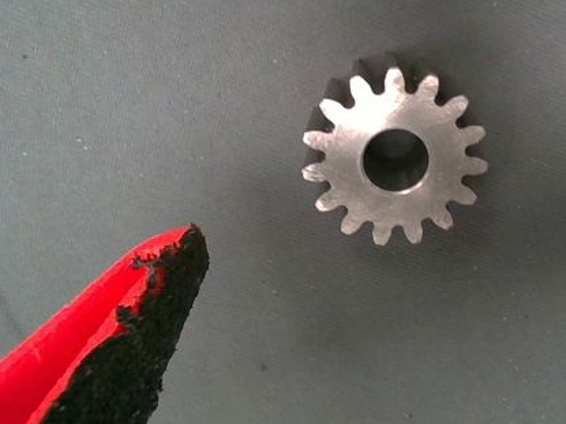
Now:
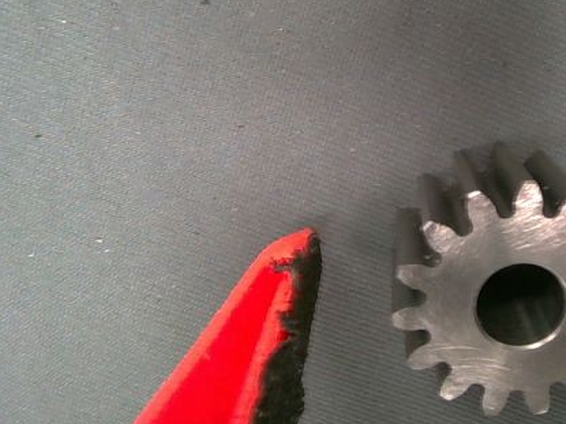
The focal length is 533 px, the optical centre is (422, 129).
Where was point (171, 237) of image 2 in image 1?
[136, 135]
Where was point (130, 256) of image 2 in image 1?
[104, 152]
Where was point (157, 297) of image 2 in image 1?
[128, 184]
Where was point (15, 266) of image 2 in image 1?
[12, 163]
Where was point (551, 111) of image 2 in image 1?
[426, 26]
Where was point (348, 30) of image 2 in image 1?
out of view
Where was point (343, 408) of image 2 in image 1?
[281, 268]
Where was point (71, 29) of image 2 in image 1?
out of view
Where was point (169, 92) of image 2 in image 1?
[128, 19]
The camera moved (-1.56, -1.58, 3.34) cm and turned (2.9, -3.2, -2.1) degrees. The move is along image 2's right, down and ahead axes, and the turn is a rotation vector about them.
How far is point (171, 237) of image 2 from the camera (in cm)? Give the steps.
Same point in image 1: (136, 135)
Lens distortion: small
Corrected for the turn = (136, 135) rotated by (-2.9, 3.2, 2.1) degrees = (172, 152)
Parallax in y = 152 - 237 = -85 px
Pixels from centre = 152 - 129 = 23 px
Depth = (focal length × move down - pixels from centre × move ahead) / parallax = (533 × (-1.58) - 23 × 3.34) / (-85) = (-842.14 - 76.82) / (-85) = -918.96 / (-85) = 10.8 cm
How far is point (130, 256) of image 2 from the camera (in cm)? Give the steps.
Same point in image 1: (104, 152)
Lens distortion: small
Corrected for the turn = (104, 152) rotated by (-2.9, 3.2, 2.1) degrees = (141, 167)
Parallax in y = 167 - 256 = -89 px
Pixels from centre = 167 - 129 = 38 px
Depth = (focal length × move down - pixels from centre × move ahead) / parallax = (533 × (-1.58) - 38 × 3.34) / (-89) = (-842.14 - 126.92) / (-89) = -969.06 / (-89) = 10.9 cm
